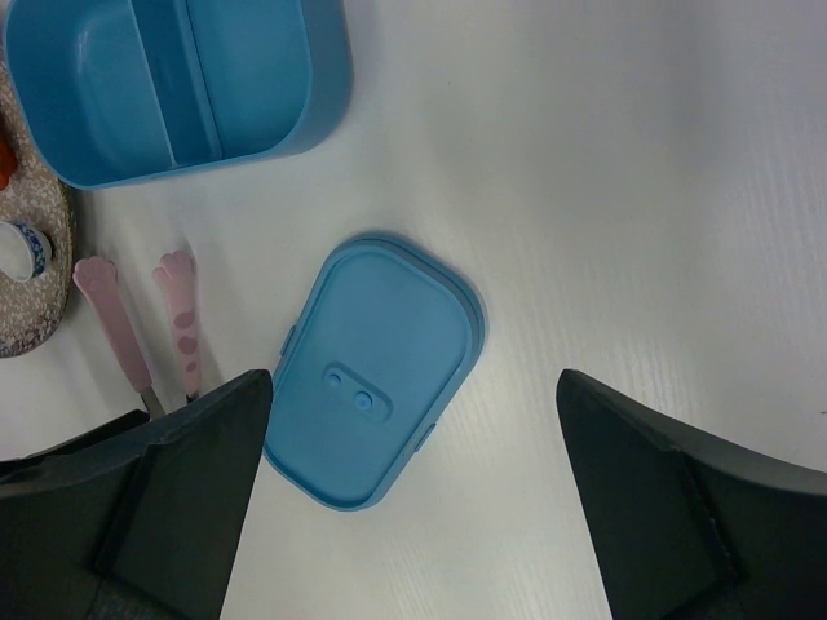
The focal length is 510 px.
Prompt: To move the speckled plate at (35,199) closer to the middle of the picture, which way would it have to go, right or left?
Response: right

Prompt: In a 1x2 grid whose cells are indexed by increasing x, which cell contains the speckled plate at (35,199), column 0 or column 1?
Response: column 0

